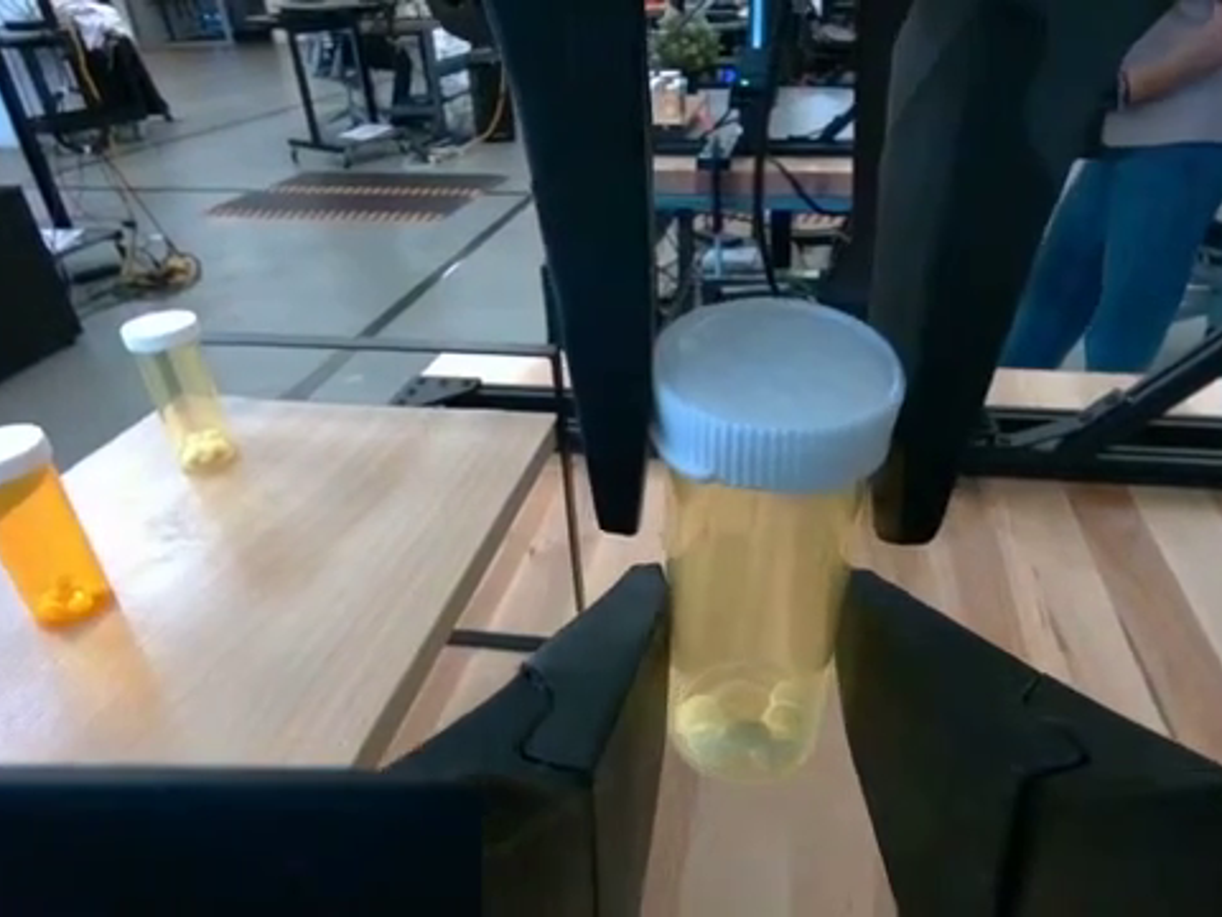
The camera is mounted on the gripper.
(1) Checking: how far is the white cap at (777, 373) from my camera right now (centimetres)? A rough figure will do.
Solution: 8 centimetres.
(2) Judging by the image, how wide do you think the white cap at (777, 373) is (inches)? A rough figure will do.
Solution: 1 inch.
